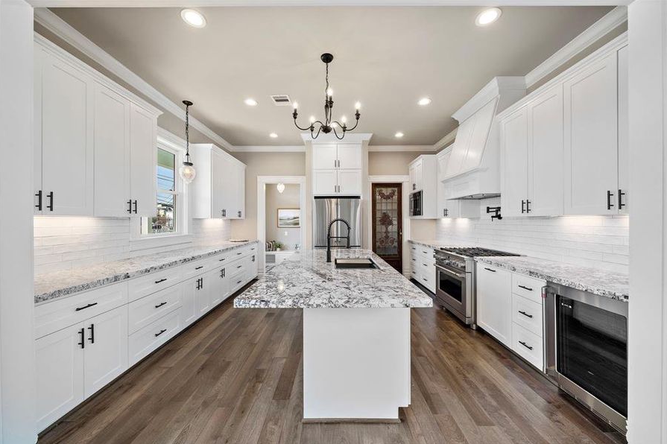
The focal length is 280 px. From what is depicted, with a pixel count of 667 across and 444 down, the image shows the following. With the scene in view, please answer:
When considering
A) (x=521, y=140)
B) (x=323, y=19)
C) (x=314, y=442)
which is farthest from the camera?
(x=521, y=140)

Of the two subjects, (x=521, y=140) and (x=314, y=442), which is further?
(x=521, y=140)

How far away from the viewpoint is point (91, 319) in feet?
6.25

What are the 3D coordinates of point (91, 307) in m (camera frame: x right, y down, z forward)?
(-1.68, 0.59, 1.91)

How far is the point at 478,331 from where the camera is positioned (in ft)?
10.6

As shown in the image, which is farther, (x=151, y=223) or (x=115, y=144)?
(x=151, y=223)

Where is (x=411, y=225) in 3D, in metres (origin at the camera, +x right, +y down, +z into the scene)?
(1.71, 0.08, 6.01)

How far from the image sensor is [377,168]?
239 inches

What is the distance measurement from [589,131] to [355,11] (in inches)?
78.1

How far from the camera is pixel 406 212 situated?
602cm

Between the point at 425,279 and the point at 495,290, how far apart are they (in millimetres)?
2131

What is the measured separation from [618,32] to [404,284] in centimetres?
264

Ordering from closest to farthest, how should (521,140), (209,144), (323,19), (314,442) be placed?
(314,442), (323,19), (521,140), (209,144)

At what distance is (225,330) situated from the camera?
3.30 meters

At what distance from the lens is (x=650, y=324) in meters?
1.18

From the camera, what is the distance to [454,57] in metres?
2.74

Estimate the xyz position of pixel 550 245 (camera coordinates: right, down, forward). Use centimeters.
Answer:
(220, 24, 279)

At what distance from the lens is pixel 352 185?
16.6 ft

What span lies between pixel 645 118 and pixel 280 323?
3543 mm

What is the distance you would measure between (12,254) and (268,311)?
9.86 feet

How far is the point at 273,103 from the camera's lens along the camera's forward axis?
377 cm

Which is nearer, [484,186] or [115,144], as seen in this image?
[115,144]

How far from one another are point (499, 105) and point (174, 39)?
3.42 metres
